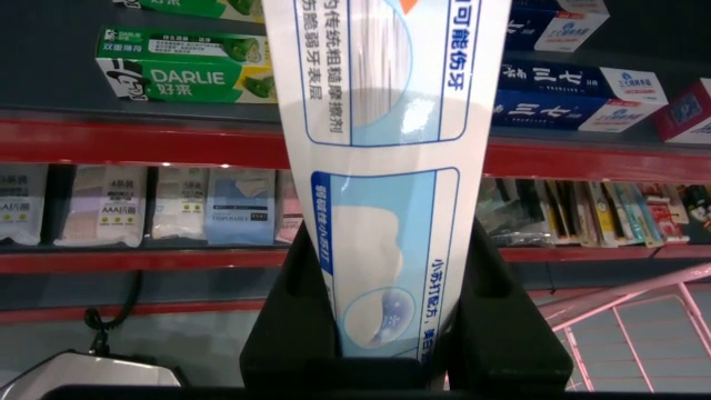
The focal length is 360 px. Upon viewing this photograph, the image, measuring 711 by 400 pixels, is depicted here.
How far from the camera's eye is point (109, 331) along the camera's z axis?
1006 millimetres

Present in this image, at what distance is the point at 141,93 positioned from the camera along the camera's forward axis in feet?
0.97

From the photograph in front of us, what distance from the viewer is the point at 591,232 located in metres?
0.85

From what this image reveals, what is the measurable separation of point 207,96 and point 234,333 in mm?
909

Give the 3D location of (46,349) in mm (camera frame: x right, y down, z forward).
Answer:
(-810, 374, 963)

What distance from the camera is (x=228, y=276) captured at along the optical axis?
104.1cm

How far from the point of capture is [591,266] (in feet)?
4.25

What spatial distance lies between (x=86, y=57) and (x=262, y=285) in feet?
2.71

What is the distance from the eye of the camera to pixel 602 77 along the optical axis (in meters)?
0.35

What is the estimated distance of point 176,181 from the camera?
0.69 m

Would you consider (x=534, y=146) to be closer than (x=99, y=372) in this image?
Yes

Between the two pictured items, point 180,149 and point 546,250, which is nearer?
point 180,149

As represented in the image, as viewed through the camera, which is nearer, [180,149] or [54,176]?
[180,149]

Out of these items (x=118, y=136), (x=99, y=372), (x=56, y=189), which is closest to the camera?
(x=118, y=136)

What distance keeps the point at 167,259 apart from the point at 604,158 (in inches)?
27.65

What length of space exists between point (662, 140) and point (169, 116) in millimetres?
525

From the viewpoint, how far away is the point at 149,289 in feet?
3.26

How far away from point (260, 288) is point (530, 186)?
2.512 ft

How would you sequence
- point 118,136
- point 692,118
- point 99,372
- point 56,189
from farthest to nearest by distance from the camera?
point 99,372, point 56,189, point 692,118, point 118,136

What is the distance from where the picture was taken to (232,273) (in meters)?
1.05

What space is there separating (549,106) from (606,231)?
2.191ft

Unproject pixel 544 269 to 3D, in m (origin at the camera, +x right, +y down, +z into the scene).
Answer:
(0.672, 0.219, 1.266)

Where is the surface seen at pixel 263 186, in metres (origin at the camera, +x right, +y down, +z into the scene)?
(-0.170, -0.039, 0.691)
